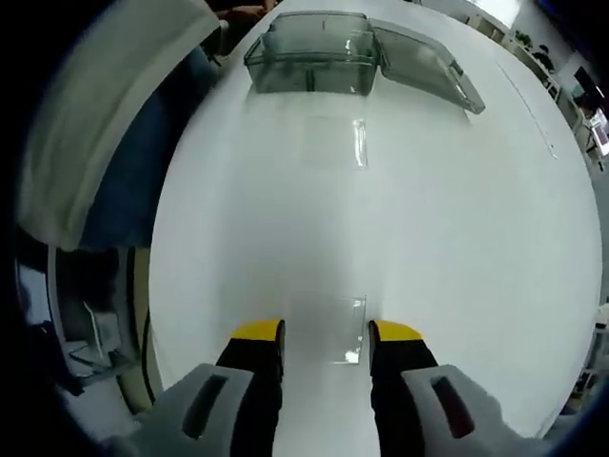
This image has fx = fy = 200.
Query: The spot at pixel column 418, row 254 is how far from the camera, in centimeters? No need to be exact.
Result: Around 13 cm.
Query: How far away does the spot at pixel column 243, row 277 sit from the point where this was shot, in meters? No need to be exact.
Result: Around 0.13 m.
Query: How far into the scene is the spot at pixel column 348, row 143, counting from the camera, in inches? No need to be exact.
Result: Around 6 in.
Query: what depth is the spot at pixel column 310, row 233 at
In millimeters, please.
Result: Around 131 mm.
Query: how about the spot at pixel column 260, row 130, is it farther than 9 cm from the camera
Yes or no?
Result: Yes.
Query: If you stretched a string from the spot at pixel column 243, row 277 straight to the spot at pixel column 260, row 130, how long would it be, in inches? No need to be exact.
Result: Around 5 in.
